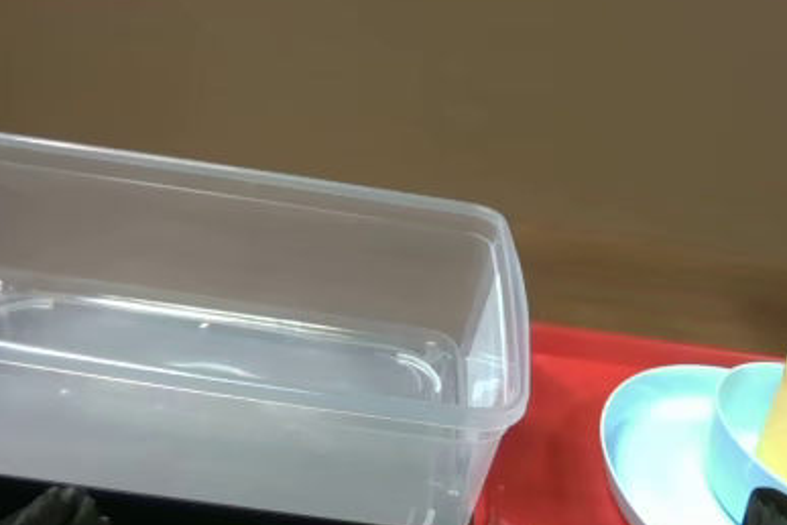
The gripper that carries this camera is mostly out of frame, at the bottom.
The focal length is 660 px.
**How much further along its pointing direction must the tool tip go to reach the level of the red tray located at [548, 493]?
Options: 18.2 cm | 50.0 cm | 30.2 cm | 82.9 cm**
18.2 cm

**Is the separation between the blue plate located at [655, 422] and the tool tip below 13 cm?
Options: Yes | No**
No

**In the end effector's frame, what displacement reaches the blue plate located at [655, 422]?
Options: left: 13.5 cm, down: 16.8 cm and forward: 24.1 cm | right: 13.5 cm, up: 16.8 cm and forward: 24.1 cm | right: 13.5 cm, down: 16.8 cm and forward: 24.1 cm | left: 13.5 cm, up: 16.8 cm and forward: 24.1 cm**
right: 13.5 cm, down: 16.8 cm and forward: 24.1 cm

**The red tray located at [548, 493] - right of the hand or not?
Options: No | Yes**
Yes

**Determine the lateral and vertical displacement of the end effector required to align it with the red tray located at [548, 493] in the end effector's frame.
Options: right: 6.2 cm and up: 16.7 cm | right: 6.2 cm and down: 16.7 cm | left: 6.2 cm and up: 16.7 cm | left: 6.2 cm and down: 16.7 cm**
right: 6.2 cm and down: 16.7 cm

